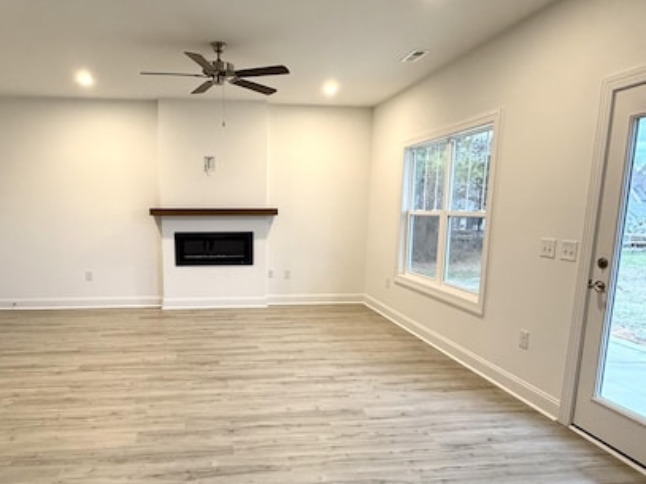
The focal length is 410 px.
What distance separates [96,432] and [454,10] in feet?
12.1

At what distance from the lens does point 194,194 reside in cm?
537

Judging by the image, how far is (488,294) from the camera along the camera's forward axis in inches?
145

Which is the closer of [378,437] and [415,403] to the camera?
[378,437]

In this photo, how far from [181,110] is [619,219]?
15.2ft

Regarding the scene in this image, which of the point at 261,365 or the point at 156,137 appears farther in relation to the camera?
the point at 156,137

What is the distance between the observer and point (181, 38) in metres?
3.37

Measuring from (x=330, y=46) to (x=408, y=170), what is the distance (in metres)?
1.89

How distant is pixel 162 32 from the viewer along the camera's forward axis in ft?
10.6

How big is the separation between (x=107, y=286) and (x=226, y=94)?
3.00m

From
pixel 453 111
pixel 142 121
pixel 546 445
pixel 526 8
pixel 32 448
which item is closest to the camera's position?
pixel 32 448

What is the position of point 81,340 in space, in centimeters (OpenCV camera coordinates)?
(-253, 103, 387)

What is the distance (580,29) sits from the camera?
2991mm

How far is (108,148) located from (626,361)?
5.54 meters

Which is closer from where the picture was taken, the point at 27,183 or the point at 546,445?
the point at 546,445

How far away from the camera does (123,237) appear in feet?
17.4

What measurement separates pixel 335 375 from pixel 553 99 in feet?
8.17

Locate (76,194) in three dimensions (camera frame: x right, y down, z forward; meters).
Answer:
(-3.29, -0.63, 5.08)

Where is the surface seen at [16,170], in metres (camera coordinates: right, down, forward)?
(-3.98, -0.93, 4.84)

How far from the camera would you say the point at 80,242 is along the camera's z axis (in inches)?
202

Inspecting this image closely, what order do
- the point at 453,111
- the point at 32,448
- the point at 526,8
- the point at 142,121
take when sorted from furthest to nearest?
the point at 142,121 → the point at 453,111 → the point at 526,8 → the point at 32,448

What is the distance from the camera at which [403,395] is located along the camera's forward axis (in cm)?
314

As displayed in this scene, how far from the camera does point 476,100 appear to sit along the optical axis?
12.8ft
